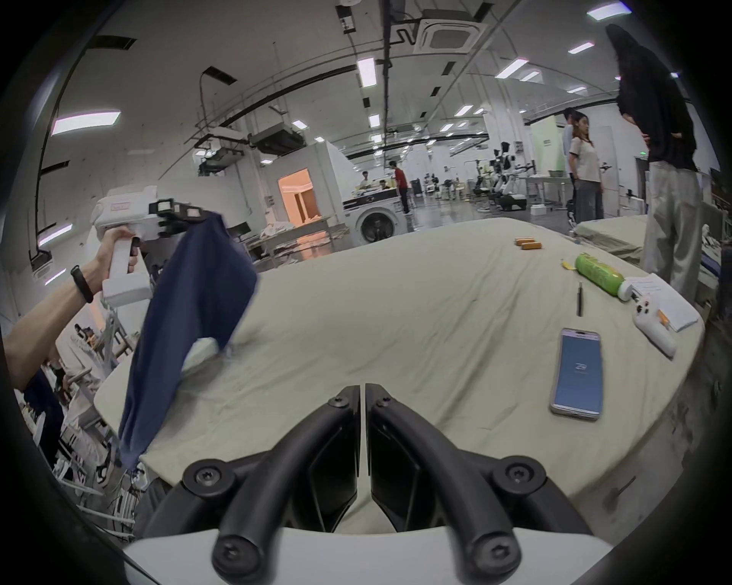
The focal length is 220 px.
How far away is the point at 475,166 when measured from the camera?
6486 mm

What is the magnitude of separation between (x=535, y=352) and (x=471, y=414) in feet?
0.451

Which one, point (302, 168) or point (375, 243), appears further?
point (302, 168)

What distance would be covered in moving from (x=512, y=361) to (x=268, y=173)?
8158 millimetres

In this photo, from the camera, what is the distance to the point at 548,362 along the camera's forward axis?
219 millimetres

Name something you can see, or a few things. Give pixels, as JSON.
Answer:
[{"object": "blue shirt", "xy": [191, 316]}]

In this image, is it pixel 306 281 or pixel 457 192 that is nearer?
pixel 306 281

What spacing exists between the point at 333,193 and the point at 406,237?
633.9 cm

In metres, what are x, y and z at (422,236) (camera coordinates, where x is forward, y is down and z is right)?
(1.005, -0.275, 0.275)

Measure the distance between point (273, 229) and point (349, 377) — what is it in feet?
7.803

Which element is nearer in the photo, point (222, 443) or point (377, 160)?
point (222, 443)

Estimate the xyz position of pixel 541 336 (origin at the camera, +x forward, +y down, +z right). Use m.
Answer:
(0.262, 0.068, 0.275)

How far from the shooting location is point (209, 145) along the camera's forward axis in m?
4.068

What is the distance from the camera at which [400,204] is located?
208.1cm

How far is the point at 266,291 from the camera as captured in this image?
2.819 ft

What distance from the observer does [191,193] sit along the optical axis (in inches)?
161.98

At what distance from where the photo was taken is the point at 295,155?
600.4 centimetres

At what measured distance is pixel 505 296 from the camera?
38.7 cm
